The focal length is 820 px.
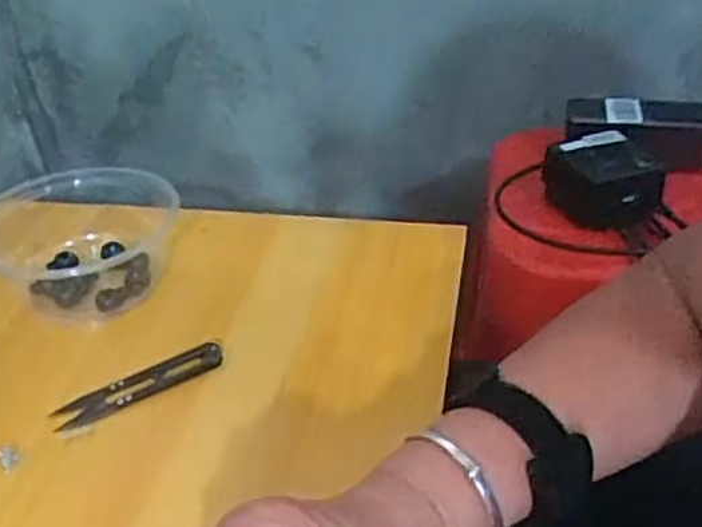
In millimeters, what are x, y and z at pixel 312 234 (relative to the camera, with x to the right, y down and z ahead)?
(-30, -22, 636)

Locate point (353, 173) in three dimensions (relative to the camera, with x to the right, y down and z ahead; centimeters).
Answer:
(0.3, -11.5, 104.2)

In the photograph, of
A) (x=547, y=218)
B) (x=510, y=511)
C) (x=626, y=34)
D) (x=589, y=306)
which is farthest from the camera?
(x=626, y=34)

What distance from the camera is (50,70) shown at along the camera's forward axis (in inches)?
39.08

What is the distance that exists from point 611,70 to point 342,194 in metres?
0.36

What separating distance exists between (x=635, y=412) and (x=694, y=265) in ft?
0.27

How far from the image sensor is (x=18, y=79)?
987 millimetres

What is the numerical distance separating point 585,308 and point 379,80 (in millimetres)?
539

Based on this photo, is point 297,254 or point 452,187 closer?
point 297,254

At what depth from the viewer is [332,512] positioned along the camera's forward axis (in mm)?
295

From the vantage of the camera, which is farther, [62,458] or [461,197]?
[461,197]

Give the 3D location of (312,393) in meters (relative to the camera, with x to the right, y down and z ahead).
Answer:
(-0.022, 0.075, 0.474)

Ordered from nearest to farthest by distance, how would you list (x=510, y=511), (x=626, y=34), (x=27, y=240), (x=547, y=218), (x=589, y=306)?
(x=510, y=511) → (x=589, y=306) → (x=27, y=240) → (x=547, y=218) → (x=626, y=34)

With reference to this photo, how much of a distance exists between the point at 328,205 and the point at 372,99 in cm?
20.6

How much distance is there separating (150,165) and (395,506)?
0.88 meters

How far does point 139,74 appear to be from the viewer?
39.32 inches

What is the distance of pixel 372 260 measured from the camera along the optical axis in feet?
2.07

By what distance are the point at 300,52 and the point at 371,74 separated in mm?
80

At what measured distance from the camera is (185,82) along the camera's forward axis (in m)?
0.99

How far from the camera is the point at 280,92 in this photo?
92.6 centimetres

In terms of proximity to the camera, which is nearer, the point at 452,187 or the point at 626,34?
the point at 626,34

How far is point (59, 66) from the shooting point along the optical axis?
3.243 feet

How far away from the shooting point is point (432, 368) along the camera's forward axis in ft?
1.65
